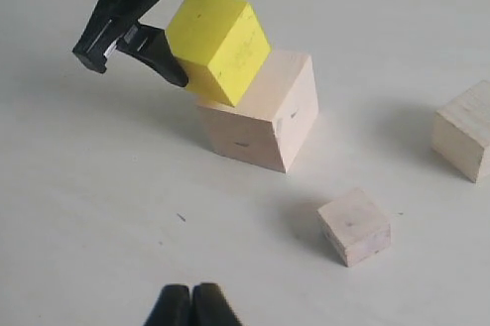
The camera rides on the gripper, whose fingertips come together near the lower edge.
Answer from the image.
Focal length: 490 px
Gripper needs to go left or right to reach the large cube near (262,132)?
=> I'd say right.
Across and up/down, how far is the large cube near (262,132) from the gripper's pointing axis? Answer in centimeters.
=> The in-plane displacement from the gripper axis to the large cube near (262,132) amounts to 7.1cm to the right and 3.3cm down.
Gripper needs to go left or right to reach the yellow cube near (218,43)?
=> I'd say right.
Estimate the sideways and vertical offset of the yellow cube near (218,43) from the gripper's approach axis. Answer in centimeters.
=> Move the gripper 2.7cm to the right and 4.5cm up.
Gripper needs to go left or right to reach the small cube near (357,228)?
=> I'd say right.
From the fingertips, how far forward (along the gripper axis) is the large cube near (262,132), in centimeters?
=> 32.0cm more.
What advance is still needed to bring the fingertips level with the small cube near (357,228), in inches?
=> About 9.4in, forward only.
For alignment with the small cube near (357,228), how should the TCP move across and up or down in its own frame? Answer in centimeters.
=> In gripper coordinates, pointing the fingers straight at the small cube near (357,228) calls for a shift of 13.4cm to the right and 8.9cm down.
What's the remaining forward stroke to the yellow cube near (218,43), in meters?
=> 0.283m along the approach axis.
